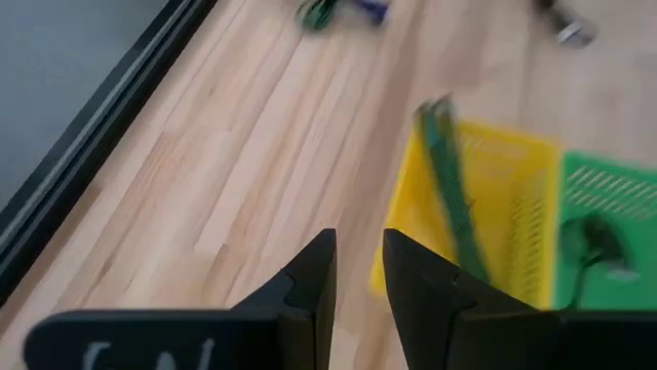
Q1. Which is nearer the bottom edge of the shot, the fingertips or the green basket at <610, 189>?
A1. The fingertips are nearer the bottom of the shot than the green basket at <610, 189>.

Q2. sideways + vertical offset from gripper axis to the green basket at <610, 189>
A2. The gripper should go 21.3 cm right and 3.6 cm down.

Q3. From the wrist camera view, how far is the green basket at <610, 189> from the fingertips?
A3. Around 26.4 cm, I'd say.

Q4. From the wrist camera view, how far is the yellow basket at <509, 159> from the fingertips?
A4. Around 21.9 cm, I'd say.

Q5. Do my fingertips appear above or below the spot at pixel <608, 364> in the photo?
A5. The fingertips appear above the spot at pixel <608, 364> in the photo.

